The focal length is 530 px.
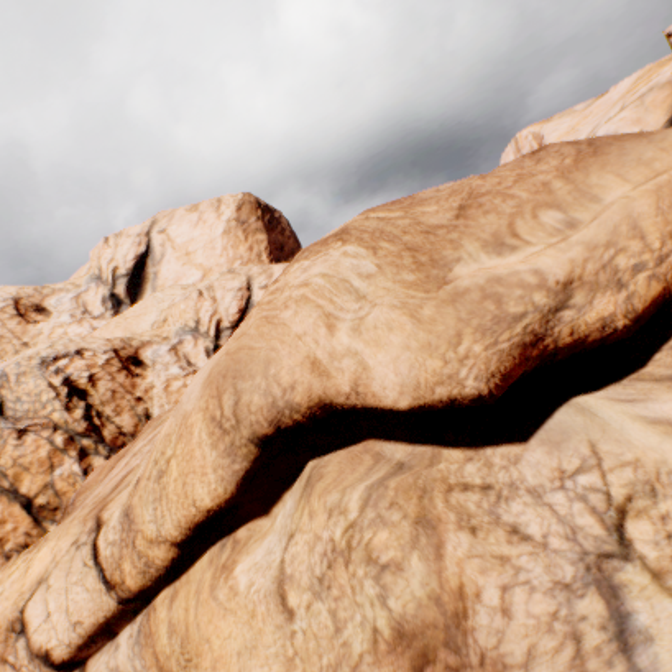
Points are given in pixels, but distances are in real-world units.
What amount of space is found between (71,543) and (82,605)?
1.27m

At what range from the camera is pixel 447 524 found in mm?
6728

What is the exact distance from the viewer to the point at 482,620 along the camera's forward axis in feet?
19.2

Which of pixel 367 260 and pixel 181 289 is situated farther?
pixel 181 289

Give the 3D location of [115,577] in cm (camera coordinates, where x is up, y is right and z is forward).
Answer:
(-424, -386, 879)

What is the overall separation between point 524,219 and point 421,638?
5906 mm

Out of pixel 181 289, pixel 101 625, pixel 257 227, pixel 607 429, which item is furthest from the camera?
pixel 257 227

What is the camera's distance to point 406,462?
25.0ft

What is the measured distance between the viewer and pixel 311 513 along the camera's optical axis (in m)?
7.43

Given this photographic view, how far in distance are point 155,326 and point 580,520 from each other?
47.1 metres

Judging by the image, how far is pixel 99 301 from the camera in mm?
79910

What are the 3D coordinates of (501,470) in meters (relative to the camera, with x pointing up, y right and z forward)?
(-1.89, 2.30, 7.19)

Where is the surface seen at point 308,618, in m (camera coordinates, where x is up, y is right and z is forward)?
(-3.97, -0.40, 7.02)

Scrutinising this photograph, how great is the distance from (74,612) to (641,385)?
1016 cm

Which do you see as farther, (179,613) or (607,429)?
(179,613)

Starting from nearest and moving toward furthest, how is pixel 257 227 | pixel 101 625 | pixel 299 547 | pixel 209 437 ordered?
1. pixel 299 547
2. pixel 209 437
3. pixel 101 625
4. pixel 257 227

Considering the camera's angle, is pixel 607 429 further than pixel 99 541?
No

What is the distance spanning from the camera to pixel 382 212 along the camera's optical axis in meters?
9.13

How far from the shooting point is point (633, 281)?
21.7 ft

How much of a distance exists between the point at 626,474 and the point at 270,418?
4744 mm

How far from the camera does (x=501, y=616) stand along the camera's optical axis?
5835mm

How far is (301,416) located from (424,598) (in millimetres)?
2957

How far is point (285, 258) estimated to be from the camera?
78798mm
